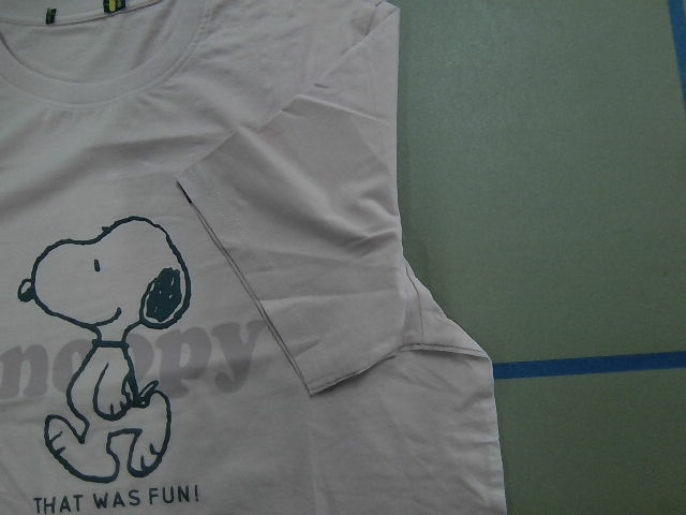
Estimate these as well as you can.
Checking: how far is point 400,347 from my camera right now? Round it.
31 centimetres
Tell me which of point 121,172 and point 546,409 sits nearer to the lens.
Point 546,409
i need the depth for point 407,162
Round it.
33 centimetres
